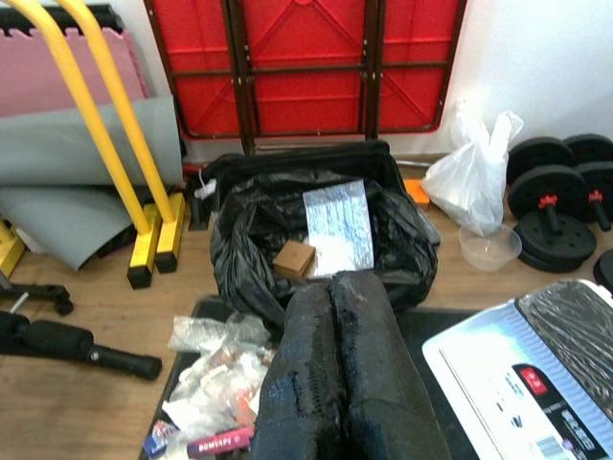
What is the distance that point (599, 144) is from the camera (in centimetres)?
124.7

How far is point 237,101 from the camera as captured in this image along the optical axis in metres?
1.176

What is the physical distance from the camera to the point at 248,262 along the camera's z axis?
0.864 meters

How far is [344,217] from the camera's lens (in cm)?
98.6

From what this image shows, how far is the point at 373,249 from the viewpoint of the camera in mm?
1032

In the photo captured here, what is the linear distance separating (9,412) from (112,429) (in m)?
0.262

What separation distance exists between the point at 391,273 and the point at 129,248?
87.6cm

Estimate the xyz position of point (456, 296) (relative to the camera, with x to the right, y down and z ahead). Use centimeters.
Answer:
(39.5, 18.9, 107.1)

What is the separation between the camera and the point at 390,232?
971 mm

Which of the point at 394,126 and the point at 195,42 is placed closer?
the point at 195,42

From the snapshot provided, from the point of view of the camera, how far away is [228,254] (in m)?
0.880

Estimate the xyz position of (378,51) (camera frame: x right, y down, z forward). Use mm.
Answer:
(184, -492, 1084)

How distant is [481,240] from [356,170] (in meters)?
0.474

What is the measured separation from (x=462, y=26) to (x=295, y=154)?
59.4 centimetres

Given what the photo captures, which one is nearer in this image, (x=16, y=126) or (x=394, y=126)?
(x=16, y=126)

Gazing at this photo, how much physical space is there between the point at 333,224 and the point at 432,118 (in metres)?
0.574

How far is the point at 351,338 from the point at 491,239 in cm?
125.8

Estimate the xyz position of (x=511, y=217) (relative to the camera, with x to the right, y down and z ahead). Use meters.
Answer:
(0.647, -0.035, 1.266)

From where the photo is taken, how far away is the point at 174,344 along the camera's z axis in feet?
3.224

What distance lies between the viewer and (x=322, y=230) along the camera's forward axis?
1003 mm

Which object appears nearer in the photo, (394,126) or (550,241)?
(550,241)
